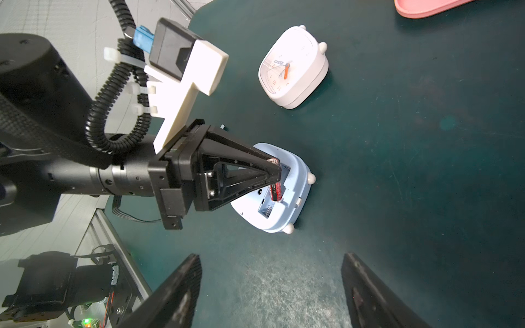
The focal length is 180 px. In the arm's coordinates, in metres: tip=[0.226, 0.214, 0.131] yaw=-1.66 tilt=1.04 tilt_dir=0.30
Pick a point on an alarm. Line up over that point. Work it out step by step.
Alarm: at (287, 210)
Where the gripper would land: (331, 262)
Gap right in the image: about -0.031 m
Gap up in the image: about 0.046 m
Image right, in the arm's axes = (cos(yaw), sin(yaw)) = (cos(-1.66), sin(-1.66)) = (-0.089, -0.996)
Image up, in the arm's axes = (-sin(yaw), cos(yaw)) = (0.996, -0.089)
Move = gap right * image right + gap up * image up = -0.031 * (-0.089, -0.996) + 0.046 * (0.996, -0.089) = (0.049, 0.027) m
Target = tip + move = (0.226, 0.214) + (0.049, 0.027) = (0.275, 0.241) m
Distance to move = sqrt(0.049^2 + 0.027^2) = 0.056 m
Lined up to begin with (within 0.02 m)? 0.056 >= 0.02, so no
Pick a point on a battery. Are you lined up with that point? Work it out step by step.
Battery: at (276, 190)
Where the gripper would land: (331, 262)
Gap right in the image: about -0.039 m
Gap up in the image: about 0.066 m
Image right, in the arm's axes = (cos(yaw), sin(yaw)) = (cos(-1.66), sin(-1.66)) = (-0.089, -0.996)
Image up, in the arm's axes = (-sin(yaw), cos(yaw)) = (0.996, -0.089)
Move = gap right * image right + gap up * image up = -0.039 * (-0.089, -0.996) + 0.066 * (0.996, -0.089) = (0.069, 0.033) m
Target = tip + move = (0.226, 0.214) + (0.069, 0.033) = (0.295, 0.247) m
Distance to move = sqrt(0.069^2 + 0.033^2) = 0.076 m
Lined up (within 0.02 m)? 0.076 >= 0.02, so no
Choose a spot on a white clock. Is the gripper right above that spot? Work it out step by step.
White clock: at (295, 67)
Where the gripper would land: (331, 262)
Gap right in the image: about -0.005 m
Gap up in the image: about 0.223 m
Image right, in the arm's axes = (cos(yaw), sin(yaw)) = (cos(-1.66), sin(-1.66)) = (-0.089, -0.996)
Image up, in the arm's axes = (-sin(yaw), cos(yaw)) = (0.996, -0.089)
Move = gap right * image right + gap up * image up = -0.005 * (-0.089, -0.996) + 0.223 * (0.996, -0.089) = (0.223, -0.015) m
Target = tip + move = (0.226, 0.214) + (0.223, -0.015) = (0.449, 0.199) m
Distance to move = sqrt(0.223^2 + (-0.015)^2) = 0.224 m
Lined up (within 0.02 m)? 0.224 >= 0.02, so no
